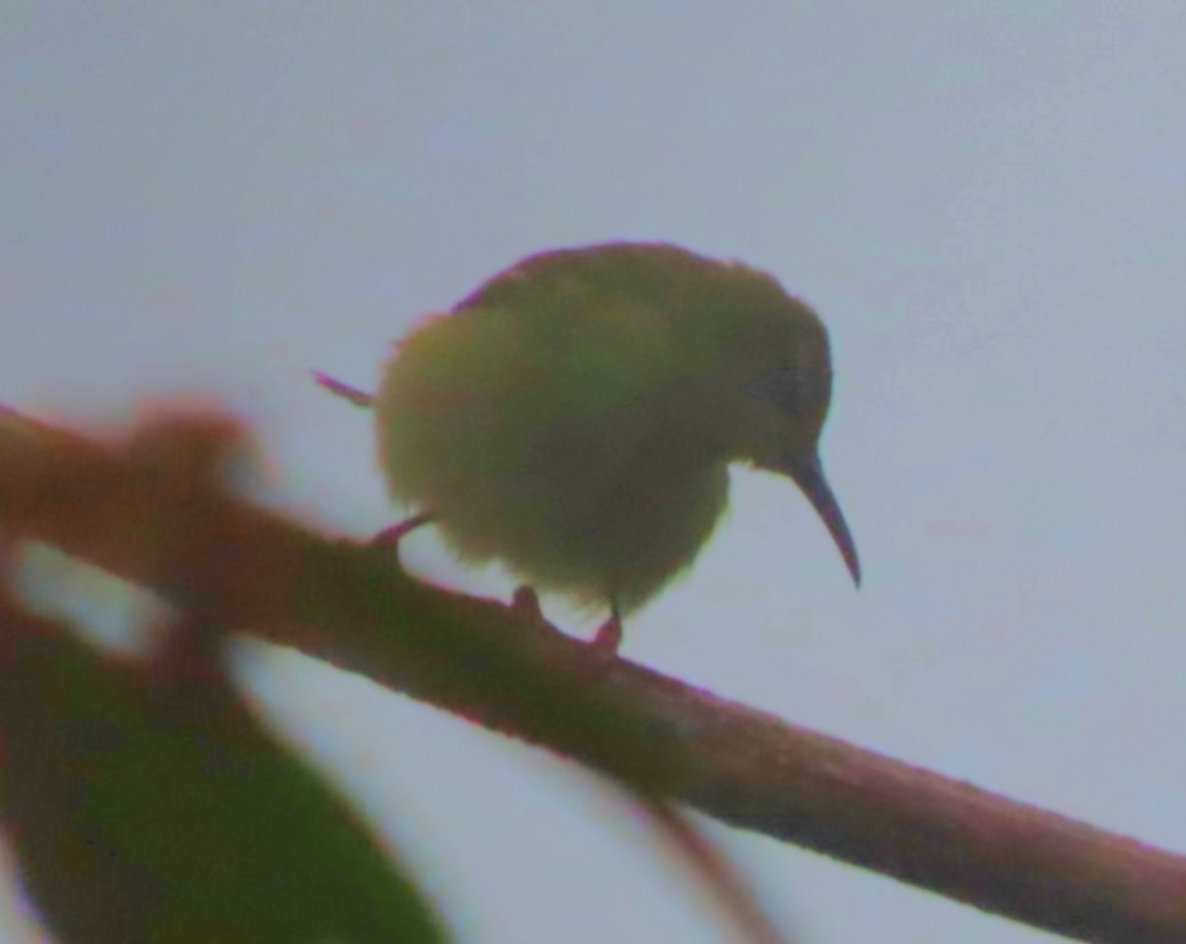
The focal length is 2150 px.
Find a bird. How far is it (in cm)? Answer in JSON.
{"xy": [606, 417], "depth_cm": 25.0}
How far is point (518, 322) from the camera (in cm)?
26.0
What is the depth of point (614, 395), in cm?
25.3
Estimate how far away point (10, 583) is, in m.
0.123
